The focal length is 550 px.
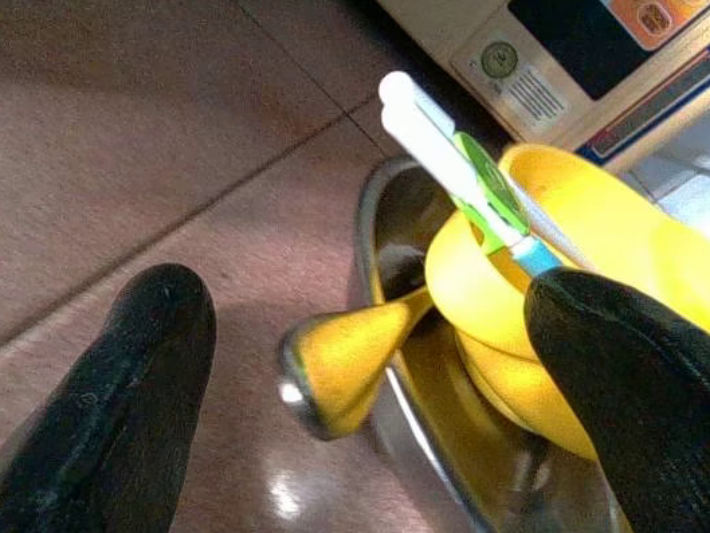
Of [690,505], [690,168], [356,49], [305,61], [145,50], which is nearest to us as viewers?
[690,505]

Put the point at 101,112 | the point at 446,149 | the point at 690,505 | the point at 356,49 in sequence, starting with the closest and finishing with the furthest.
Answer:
the point at 690,505 → the point at 446,149 → the point at 101,112 → the point at 356,49

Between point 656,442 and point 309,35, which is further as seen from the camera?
point 309,35

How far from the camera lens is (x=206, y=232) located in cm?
13.8

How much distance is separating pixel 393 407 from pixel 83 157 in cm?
9.1

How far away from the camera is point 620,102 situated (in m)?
0.282

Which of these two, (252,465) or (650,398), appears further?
(252,465)

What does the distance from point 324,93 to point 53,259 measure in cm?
14.8

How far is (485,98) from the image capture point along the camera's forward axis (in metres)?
0.299

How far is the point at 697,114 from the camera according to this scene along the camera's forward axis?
279 mm

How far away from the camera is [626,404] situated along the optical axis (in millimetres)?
76

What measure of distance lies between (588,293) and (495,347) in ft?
0.144

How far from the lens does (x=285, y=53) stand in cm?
22.6

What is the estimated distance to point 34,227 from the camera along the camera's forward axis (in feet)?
0.356

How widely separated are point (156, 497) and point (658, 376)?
0.220 feet

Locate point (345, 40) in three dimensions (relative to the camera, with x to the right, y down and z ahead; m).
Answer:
(-0.005, -0.114, 0.274)

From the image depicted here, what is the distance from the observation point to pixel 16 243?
4.09 inches

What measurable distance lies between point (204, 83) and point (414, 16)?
154 millimetres

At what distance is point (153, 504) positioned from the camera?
6.9 centimetres

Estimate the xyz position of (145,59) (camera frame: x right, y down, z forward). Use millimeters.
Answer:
(-63, -62, 163)

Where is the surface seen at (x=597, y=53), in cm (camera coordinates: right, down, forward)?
(12.2, -10.7, 27.2)

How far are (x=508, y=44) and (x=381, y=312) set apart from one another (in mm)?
216

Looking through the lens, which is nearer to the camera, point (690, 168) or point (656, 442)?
point (656, 442)
